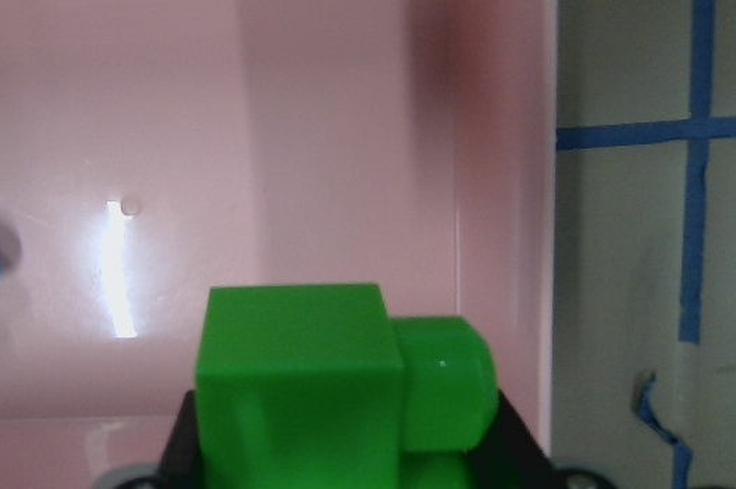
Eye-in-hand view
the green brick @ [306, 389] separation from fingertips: 4.9 centimeters
